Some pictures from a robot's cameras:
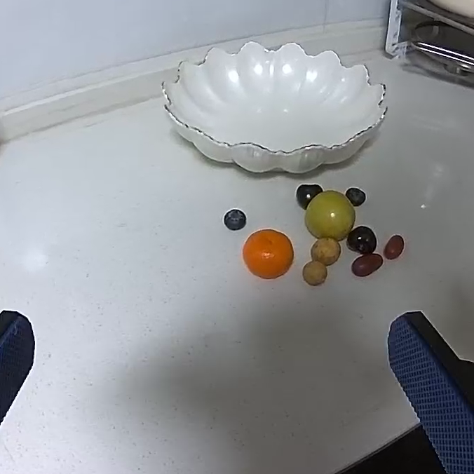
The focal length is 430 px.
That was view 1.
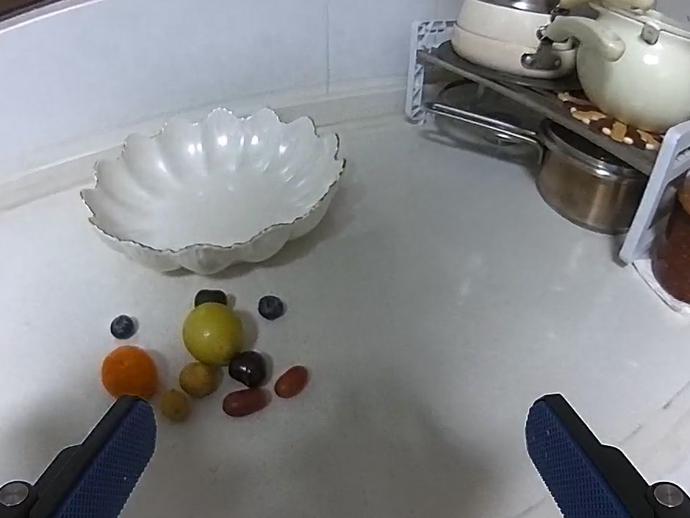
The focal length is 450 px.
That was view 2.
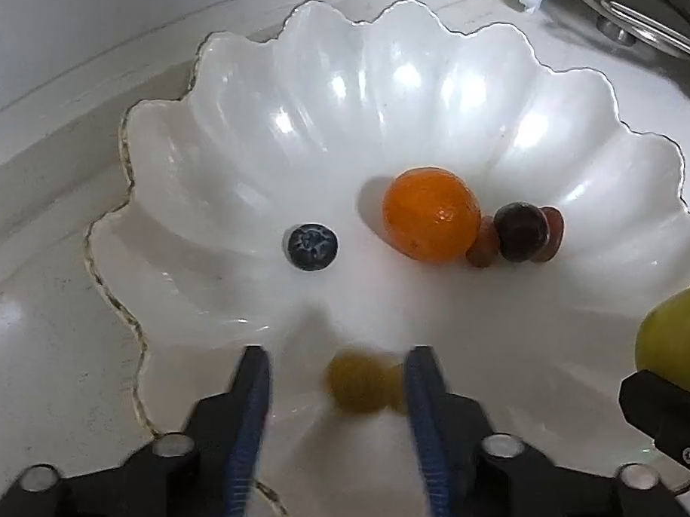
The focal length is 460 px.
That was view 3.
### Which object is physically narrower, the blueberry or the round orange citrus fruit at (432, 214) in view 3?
the blueberry

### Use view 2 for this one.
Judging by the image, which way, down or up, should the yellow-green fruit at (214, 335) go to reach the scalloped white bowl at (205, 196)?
up

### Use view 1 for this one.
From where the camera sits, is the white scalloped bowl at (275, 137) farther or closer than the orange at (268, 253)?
farther

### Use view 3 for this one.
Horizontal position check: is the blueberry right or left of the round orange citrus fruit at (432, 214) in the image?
left

